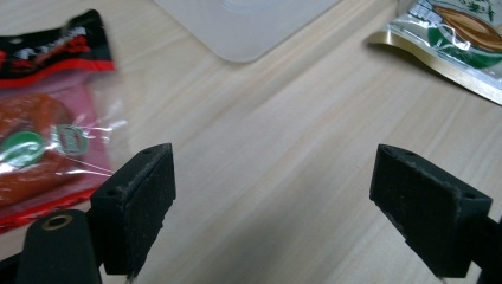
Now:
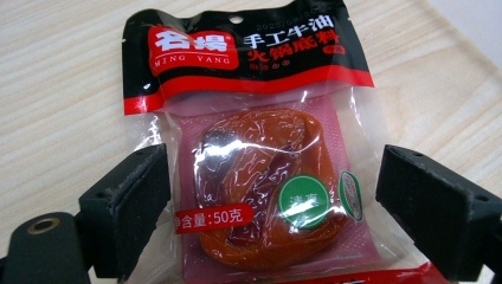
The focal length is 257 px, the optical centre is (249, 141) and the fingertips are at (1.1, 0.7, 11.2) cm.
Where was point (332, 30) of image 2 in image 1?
[82, 36]
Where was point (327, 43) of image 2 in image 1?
[75, 45]
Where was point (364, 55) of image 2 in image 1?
[108, 50]
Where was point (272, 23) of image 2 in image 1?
[44, 38]
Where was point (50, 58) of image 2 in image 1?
out of view
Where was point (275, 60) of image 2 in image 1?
[37, 64]
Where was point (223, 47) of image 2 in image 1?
out of view
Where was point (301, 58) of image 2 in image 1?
[54, 59]
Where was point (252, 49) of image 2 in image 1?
[21, 59]
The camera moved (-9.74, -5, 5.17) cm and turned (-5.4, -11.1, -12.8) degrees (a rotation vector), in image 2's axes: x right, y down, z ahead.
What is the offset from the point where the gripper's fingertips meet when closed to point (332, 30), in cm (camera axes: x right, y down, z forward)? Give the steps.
In image 1: (82, 36)
Lens distortion: small
Without the rotation = (82, 36) rotated by (5.4, 11.1, 12.8) degrees = (167, -10)
Disparity in x = 167 − 332 = -165 px
Pixels from centre = 167 − 249 = -82 px
Depth = (focal length × move right − pixels from centre × move ahead) / disparity = (257 × (-9.74) − (-82) × 5.17) / (-165) = (-2503.18 − (-423.94)) / (-165) = -2079.24 / (-165) = 12.6 cm
Right of the camera = (x − centre x) × depth / focal length = (332 − 249) × 12.6 / 257 = 4.1 cm
Down from the camera = (y − centre y) × depth / focal length = (30 − 141) × 12.6 / 257 = -5.4 cm
From the fingertips = (right, down, depth) − fingertips = (4.1, -5.4, 12.6) − (1.1, 0.7, 11.2) = (3.0, -6.1, 1.4) cm
Between the fingers? no
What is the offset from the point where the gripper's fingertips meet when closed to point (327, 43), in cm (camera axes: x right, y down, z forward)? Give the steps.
In image 1: (75, 45)
Lens distortion: small
Without the rotation = (75, 45) rotated by (5.4, 11.1, 12.8) degrees = (159, -2)
Disparity in x = 159 − 327 = -168 px
Pixels from centre = 159 − 249 = -90 px
Depth = (focal length × move right − pixels from centre × move ahead) / disparity = (257 × (-9.74) − (-90) × 5.17) / (-168) = (-2503.18 − (-465.3)) / (-168) = -2037.88 / (-168) = 12.1 cm
Right of the camera = (x − centre x) × depth / focal length = (327 − 249) × 12.1 / 257 = 3.7 cm
Down from the camera = (y − centre y) × depth / focal length = (43 − 141) × 12.1 / 257 = -4.6 cm
From the fingertips = (right, down, depth) − fingertips = (3.7, -4.6, 12.1) − (1.1, 0.7, 11.2) = (2.6, -5.3, 0.9) cm
Between the fingers? no
